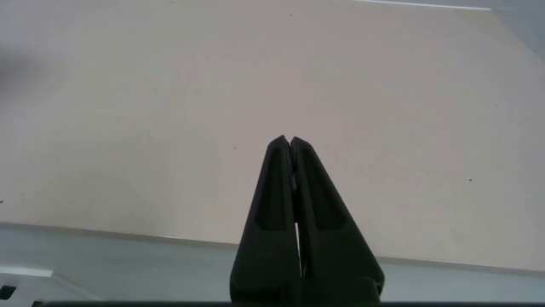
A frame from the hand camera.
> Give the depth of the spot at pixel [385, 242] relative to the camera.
27.0 cm.
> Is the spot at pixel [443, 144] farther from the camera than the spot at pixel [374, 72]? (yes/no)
No.
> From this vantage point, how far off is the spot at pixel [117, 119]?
33.1 cm.
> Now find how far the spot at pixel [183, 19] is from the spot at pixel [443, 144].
43.4 cm.
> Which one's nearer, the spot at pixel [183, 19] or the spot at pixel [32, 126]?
The spot at pixel [32, 126].
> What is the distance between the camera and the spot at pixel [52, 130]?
31.8 cm.
